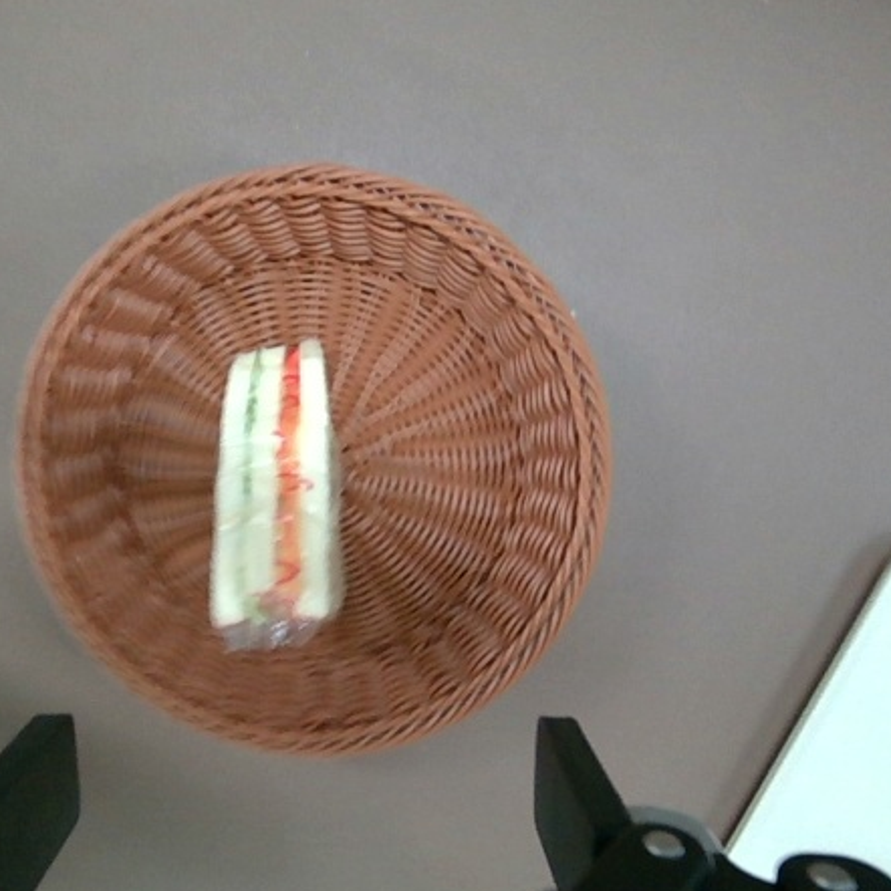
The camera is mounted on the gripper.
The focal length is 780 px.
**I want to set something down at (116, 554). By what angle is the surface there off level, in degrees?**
52

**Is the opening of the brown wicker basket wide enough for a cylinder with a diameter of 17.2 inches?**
No.

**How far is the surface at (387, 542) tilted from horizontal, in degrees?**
4

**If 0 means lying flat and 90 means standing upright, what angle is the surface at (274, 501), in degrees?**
41

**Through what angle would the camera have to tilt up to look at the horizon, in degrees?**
82

